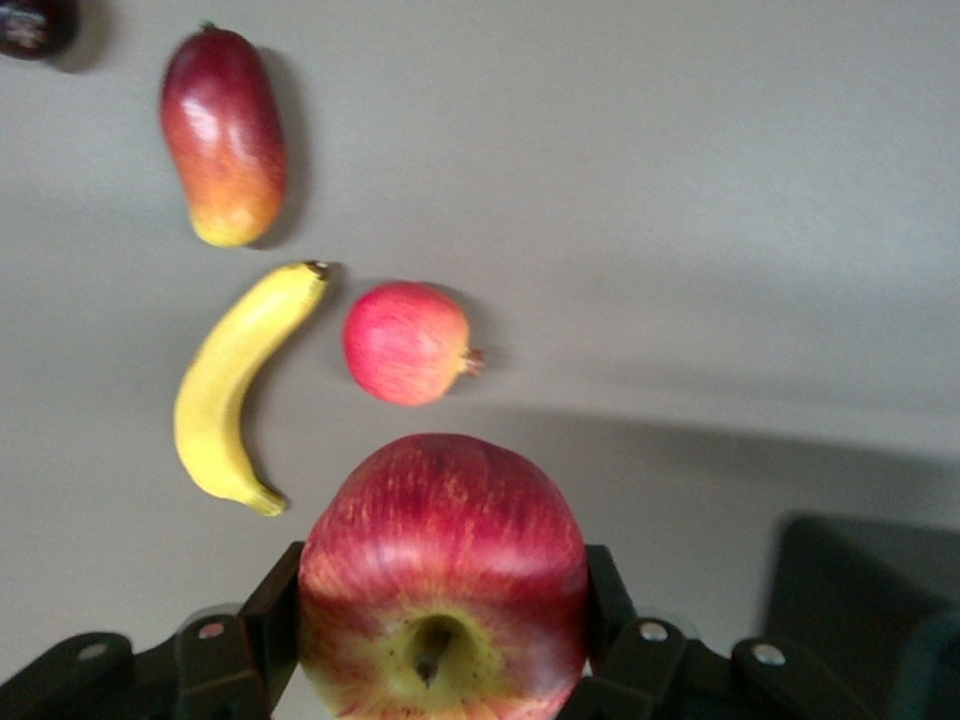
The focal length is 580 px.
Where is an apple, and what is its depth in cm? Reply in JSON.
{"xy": [441, 581], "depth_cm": 11.9}
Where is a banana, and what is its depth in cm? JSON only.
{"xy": [285, 296], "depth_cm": 36.6}
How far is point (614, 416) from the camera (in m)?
0.412
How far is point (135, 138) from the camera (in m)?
0.378
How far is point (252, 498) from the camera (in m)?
0.421
